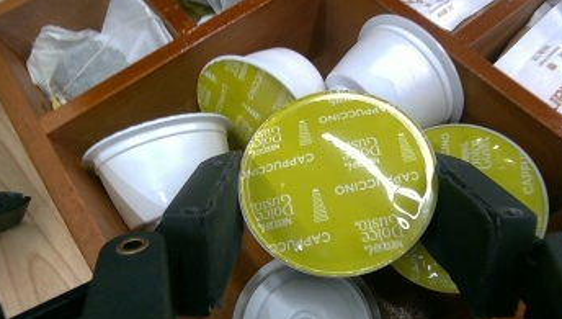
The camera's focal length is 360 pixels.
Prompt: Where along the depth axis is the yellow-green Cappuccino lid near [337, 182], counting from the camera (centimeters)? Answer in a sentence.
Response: From the lens, the yellow-green Cappuccino lid near [337, 182] is about 8.2 cm away.

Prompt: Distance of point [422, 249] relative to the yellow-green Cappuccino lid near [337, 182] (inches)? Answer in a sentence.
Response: The 3D distance between the yellow-green Cappuccino lid near [337, 182] and point [422, 249] comes to 1.2 in.

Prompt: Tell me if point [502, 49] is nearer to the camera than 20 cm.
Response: Yes.

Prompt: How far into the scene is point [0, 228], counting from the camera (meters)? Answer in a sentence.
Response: The camera sees point [0, 228] at a depth of 0.144 m.

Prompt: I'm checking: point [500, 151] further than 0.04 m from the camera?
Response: Yes.

